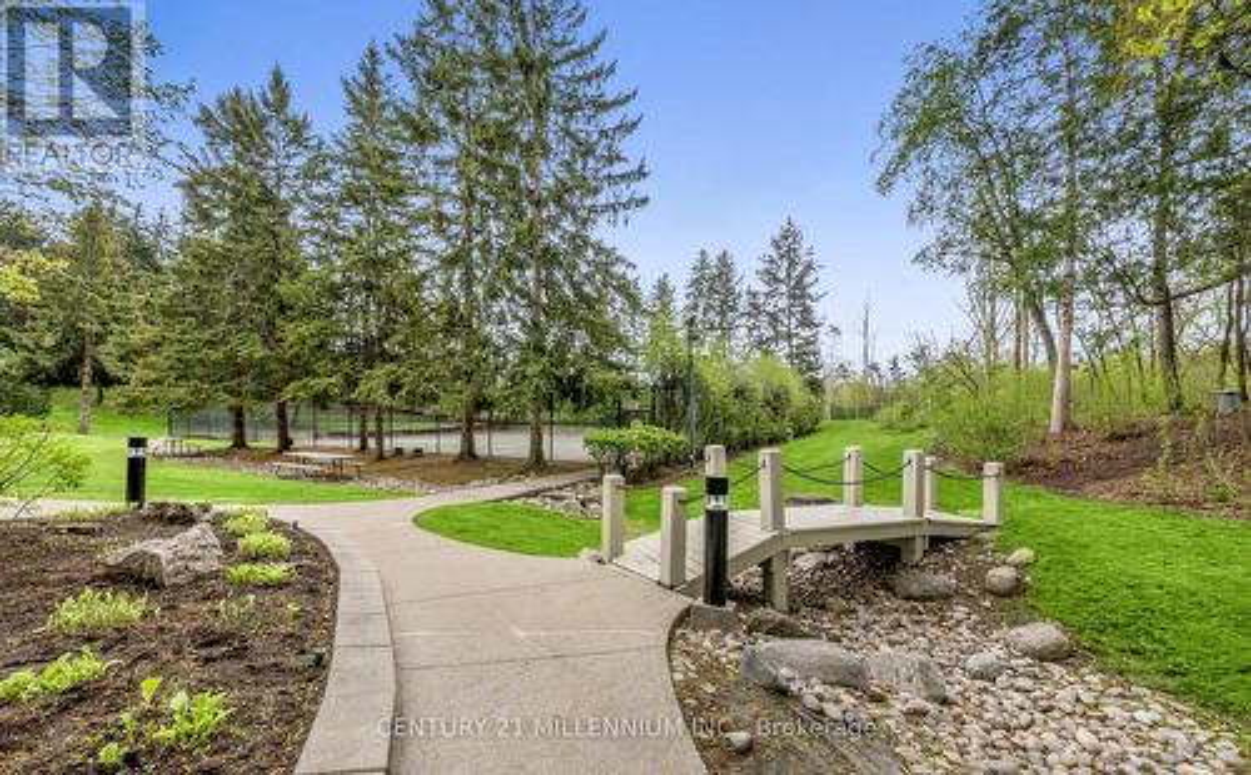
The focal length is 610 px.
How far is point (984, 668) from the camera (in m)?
5.11
